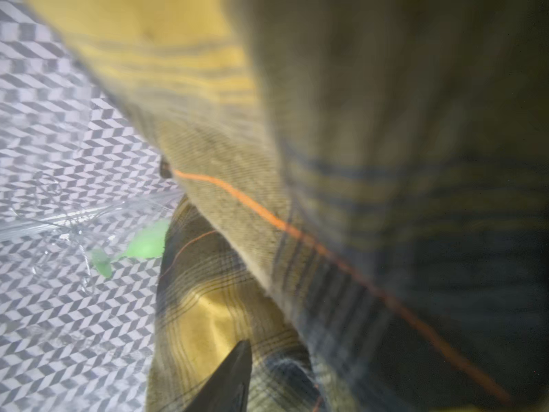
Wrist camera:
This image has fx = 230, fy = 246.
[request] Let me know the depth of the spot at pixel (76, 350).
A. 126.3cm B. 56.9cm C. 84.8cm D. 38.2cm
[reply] B. 56.9cm
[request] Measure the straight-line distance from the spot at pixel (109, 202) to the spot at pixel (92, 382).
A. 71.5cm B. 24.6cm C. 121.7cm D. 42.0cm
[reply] D. 42.0cm
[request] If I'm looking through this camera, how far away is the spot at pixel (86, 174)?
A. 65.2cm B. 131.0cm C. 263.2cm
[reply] A. 65.2cm
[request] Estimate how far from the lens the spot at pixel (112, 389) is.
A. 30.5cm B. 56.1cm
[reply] B. 56.1cm
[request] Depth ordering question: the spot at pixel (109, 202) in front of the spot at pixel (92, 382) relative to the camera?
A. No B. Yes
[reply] A. No
